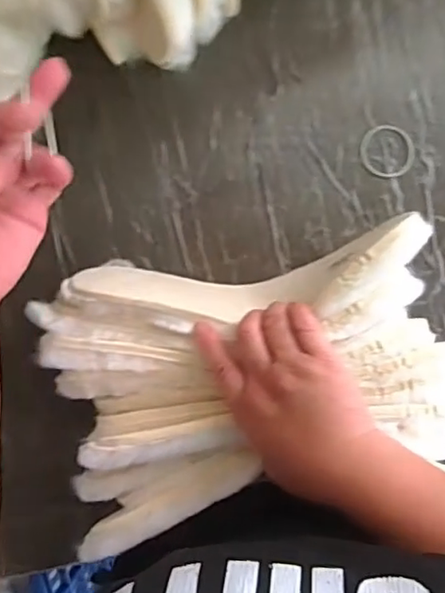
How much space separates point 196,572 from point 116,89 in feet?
1.29

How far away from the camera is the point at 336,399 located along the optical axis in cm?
36.5

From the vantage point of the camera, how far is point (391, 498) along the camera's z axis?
0.33 meters

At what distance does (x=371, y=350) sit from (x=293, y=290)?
9.8 centimetres

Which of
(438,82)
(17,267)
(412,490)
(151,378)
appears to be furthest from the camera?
(438,82)

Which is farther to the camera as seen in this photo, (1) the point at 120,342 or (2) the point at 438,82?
(2) the point at 438,82

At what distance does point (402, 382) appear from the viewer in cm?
39.0

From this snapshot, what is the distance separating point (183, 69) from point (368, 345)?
273 mm

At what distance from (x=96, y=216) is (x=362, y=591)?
0.37 meters

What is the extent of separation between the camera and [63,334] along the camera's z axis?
443 millimetres

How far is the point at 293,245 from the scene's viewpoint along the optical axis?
49.8 centimetres

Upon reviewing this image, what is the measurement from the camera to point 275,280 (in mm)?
493

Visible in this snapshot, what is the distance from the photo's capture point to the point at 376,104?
49.4cm

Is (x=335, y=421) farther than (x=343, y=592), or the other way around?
(x=335, y=421)

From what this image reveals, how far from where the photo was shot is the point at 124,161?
1.674 ft

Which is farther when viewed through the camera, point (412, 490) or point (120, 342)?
point (120, 342)

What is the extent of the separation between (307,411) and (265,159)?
0.23 m

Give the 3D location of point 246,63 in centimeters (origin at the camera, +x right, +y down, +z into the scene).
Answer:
(2.1, -18.7, 50.3)

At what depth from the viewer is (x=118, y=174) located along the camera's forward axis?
51.0cm

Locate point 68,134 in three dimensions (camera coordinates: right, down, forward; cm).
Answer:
(-12.6, -13.0, 50.7)

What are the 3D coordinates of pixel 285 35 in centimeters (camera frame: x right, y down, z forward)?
(5.2, -20.7, 50.0)

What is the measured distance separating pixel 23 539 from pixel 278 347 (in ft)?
0.98

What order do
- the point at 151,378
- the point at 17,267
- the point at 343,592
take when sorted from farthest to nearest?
the point at 151,378 → the point at 17,267 → the point at 343,592
